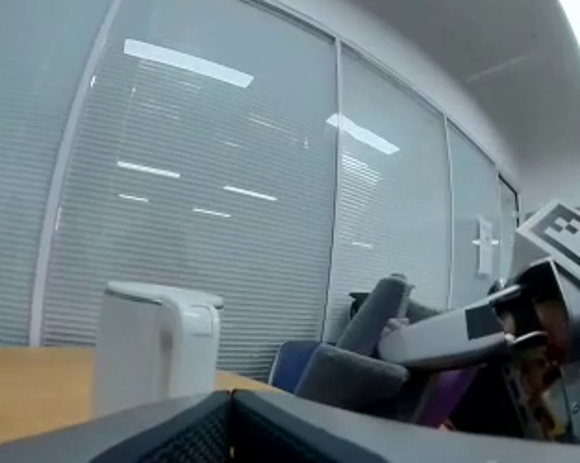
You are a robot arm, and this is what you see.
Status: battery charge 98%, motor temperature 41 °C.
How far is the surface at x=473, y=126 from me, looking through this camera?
About 250.4 centimeters.

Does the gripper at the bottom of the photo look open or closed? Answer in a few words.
Closed, or nearly so

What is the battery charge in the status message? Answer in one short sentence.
The battery charge is 98%.

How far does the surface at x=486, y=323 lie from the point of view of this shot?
About 14.7 centimeters.

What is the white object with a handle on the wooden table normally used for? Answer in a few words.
Boiling water

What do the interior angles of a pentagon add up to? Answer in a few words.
540 degrees

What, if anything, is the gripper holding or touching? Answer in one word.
Nothing

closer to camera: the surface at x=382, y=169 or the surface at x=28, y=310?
The surface at x=28, y=310.

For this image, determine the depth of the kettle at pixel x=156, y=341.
About 19.9 centimeters.

